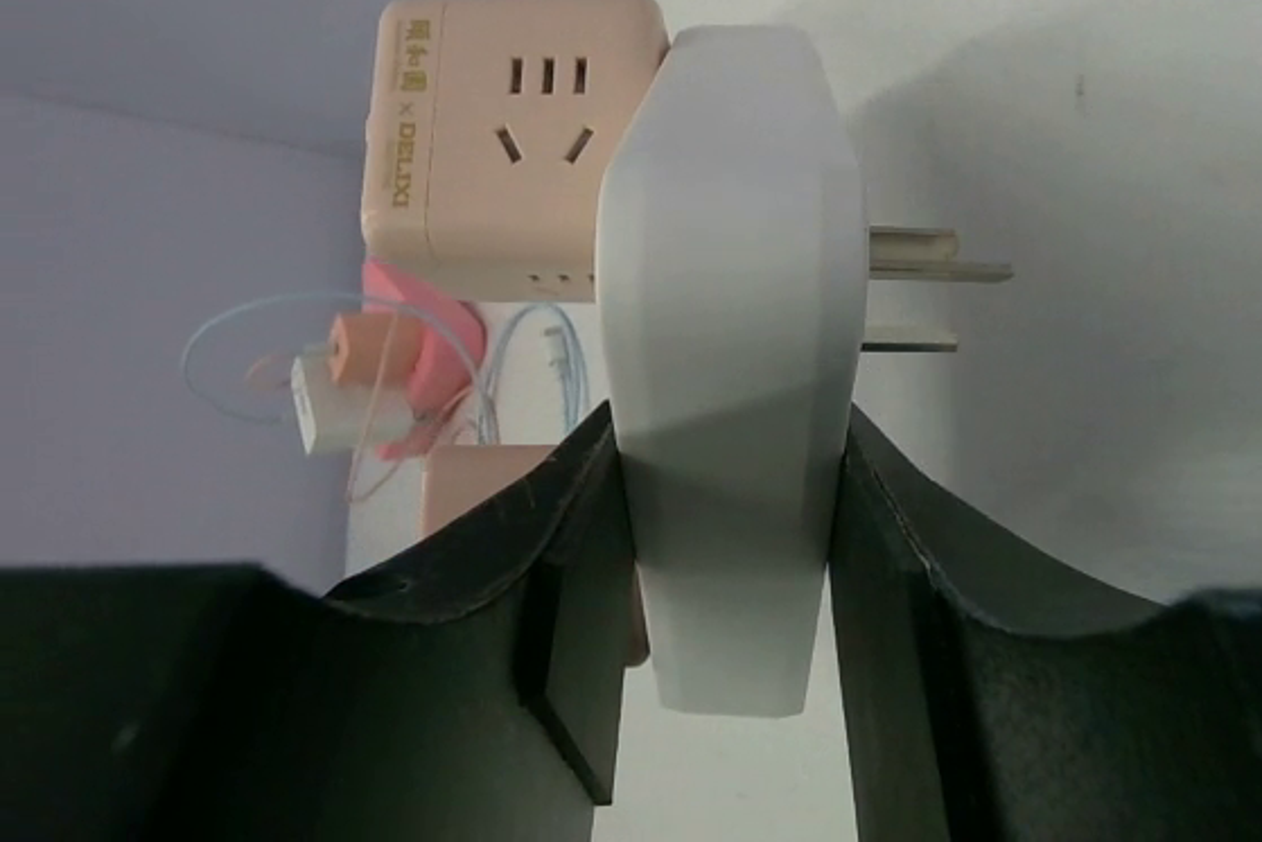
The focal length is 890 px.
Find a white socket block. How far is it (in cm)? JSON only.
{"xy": [730, 211], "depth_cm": 10.0}
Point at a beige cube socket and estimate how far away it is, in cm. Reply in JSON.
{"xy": [509, 95], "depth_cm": 17.2}
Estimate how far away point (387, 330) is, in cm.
48.9
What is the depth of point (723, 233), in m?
0.10
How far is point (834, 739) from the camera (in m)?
0.23
